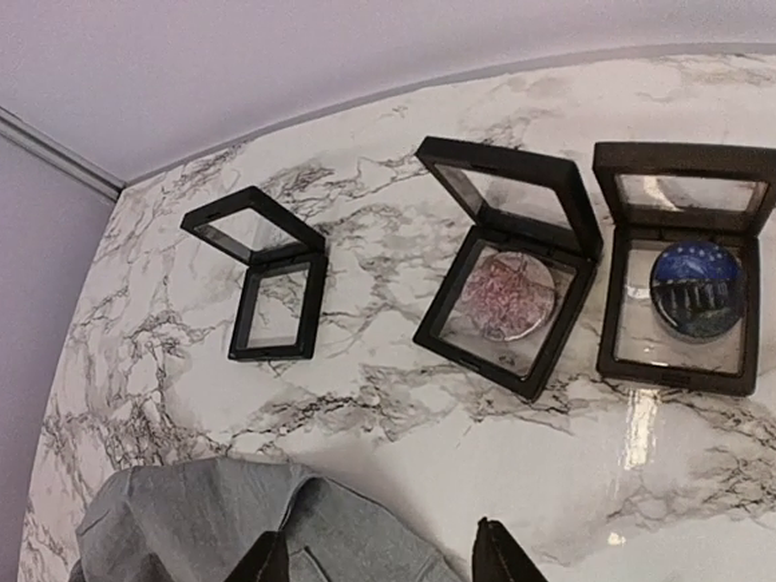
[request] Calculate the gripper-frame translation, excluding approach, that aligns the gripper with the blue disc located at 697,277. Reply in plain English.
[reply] 0.134 m right and 0.034 m up, then it's aligned.
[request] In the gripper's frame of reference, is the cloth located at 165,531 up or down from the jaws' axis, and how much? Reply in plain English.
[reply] For the arm to point straight at the cloth located at 165,531, its up/down shift in the tool frame is 0.144 m down.
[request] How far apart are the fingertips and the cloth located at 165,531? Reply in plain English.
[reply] 0.221 m, roughly.
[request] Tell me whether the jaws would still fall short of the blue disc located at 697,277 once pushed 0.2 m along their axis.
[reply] no
